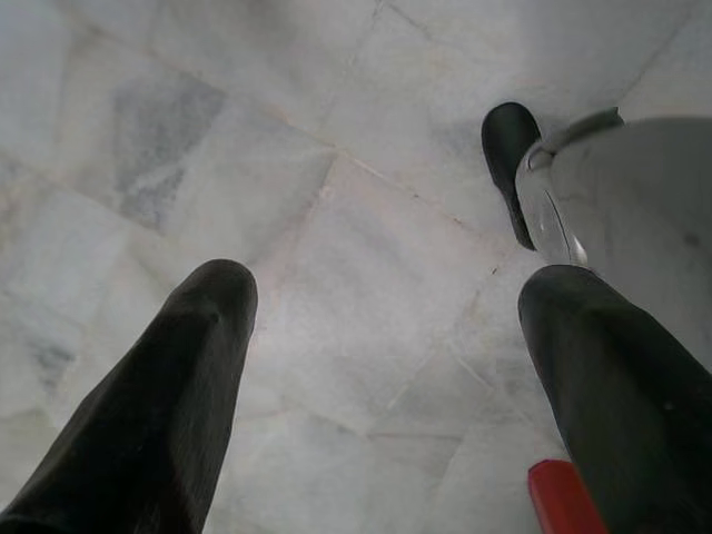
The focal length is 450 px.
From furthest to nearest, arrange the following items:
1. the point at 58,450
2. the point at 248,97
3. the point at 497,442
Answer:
the point at 497,442 > the point at 248,97 > the point at 58,450

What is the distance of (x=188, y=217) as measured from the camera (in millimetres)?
643

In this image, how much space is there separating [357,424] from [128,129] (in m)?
0.543

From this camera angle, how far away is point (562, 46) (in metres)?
0.508

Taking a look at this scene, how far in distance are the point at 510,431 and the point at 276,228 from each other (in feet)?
1.451

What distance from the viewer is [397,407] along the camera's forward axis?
66.6 cm

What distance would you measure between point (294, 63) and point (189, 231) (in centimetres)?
27.6

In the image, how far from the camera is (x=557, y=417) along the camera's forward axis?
0.090m

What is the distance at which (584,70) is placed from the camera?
51.1 cm

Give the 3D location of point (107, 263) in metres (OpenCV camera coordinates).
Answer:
(-0.383, -0.008, 0.682)

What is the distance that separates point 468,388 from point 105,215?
592mm

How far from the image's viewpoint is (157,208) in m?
0.647

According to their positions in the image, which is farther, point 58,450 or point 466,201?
point 466,201

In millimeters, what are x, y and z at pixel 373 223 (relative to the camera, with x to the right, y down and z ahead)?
(21, -60, 603)

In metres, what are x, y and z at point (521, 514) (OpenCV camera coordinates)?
(0.248, 0.374, 0.677)

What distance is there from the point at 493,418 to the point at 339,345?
0.245 metres

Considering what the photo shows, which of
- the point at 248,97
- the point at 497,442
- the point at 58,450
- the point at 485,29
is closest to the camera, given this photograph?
the point at 58,450

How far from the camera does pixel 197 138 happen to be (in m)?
0.610

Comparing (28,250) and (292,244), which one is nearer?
(292,244)

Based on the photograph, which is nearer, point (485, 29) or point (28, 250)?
point (485, 29)

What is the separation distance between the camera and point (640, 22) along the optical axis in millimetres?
490

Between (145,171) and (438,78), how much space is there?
42.3cm

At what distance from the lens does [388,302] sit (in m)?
0.628
